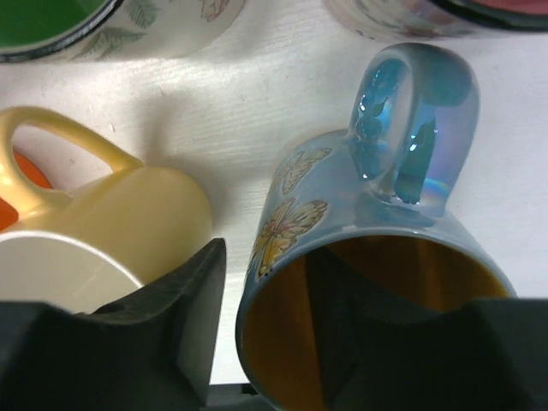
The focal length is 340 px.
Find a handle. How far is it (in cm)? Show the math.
Location: (413, 120)
Endpoints: (393, 202), (432, 46)
Size in pixels = √((432 − 393)² + (202 − 46)²) = 161 px
Real size ≈ 4.6 cm
Depth = focal length × real size ÷ size in pixels = 340 × 4.6 ÷ 161 = 9.7 cm
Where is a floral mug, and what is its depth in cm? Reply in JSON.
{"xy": [360, 192], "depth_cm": 10.2}
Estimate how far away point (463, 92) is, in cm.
8.8
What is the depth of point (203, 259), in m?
0.112
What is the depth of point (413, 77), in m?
0.090
